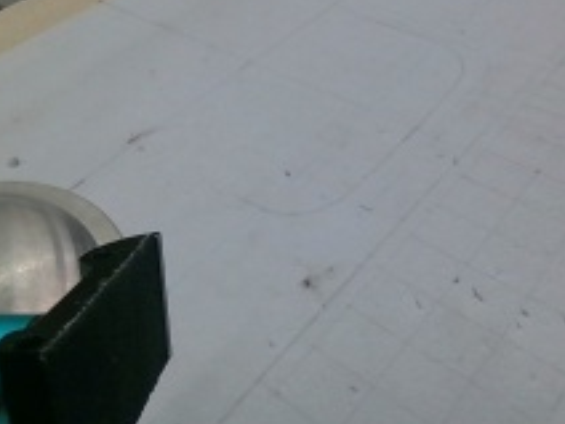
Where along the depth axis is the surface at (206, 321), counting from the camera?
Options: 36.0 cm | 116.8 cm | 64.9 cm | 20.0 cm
20.0 cm
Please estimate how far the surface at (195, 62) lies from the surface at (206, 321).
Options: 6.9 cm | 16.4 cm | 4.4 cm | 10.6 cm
16.4 cm
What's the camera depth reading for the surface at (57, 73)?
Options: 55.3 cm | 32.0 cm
32.0 cm
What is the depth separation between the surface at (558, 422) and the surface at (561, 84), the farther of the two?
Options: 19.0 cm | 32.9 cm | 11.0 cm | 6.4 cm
11.0 cm
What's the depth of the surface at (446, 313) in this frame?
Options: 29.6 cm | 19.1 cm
19.1 cm
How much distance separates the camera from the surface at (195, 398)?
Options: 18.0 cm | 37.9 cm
18.0 cm
